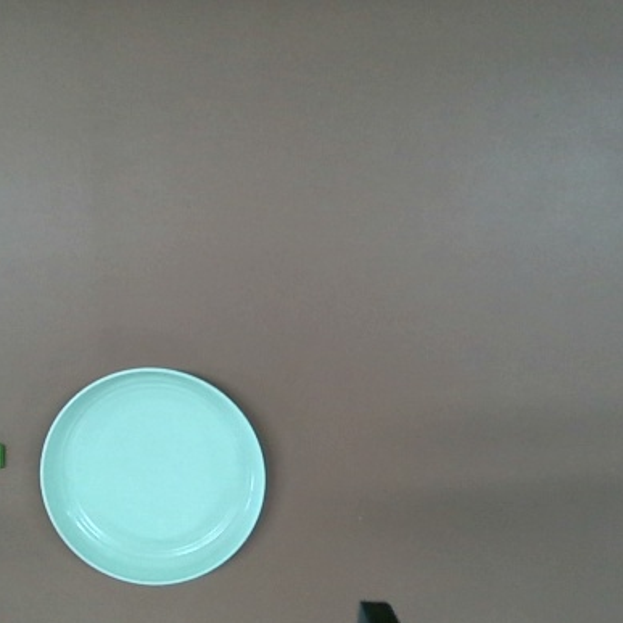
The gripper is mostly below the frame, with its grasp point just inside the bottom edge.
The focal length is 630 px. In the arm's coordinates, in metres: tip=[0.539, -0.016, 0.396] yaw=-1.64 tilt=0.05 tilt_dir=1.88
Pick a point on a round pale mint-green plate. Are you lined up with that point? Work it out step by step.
Round pale mint-green plate: pixel (155, 475)
Spot straight below the gripper: (224, 400)
Offset right in the picture ≈ -0.063 m
Offset up in the picture ≈ -0.072 m
Picture right, in the arm's axes = (cos(yaw), sin(yaw)) = (cos(-1.64), sin(-1.64)) = (-0.069, -0.998)
Picture up, in the arm's axes = (-sin(yaw), cos(yaw)) = (0.998, -0.069)
Move = offset right × picture right + offset up × picture up = -0.063 × (-0.069, -0.998) + (-0.072) × (0.998, -0.069) = (-0.068, 0.068) m
New position = tip + move = (0.539, -0.016) + (-0.068, 0.068) = (0.471, 0.052) m
Distance to move = √((-0.068)² + 0.068²) = 0.096 m
Lined up (within 0.02 m)? 0.096 ≥ 0.02, so no
